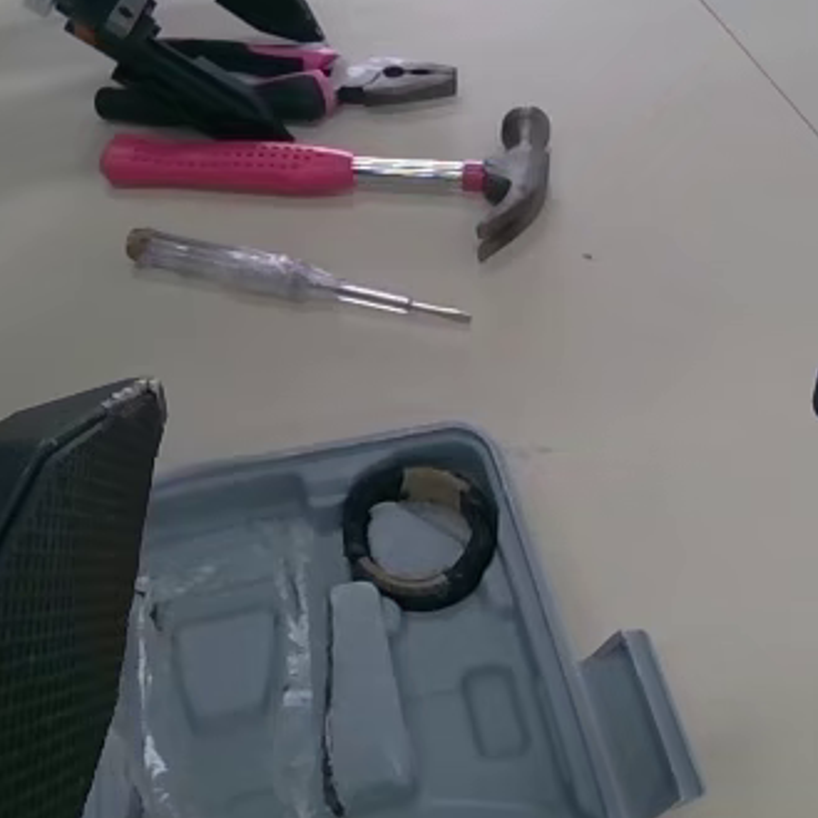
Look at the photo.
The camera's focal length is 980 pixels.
> How wide is the black tape roll at (401, 481) from the gripper's point of view?
The span of the black tape roll at (401, 481) from edge to edge is 4.3 cm.
> Hey, which is nearer the camera, the pliers at (297, 80) or the black tape roll at (401, 481)?
Of the pliers at (297, 80) and the black tape roll at (401, 481), the lower depth value goes to the black tape roll.
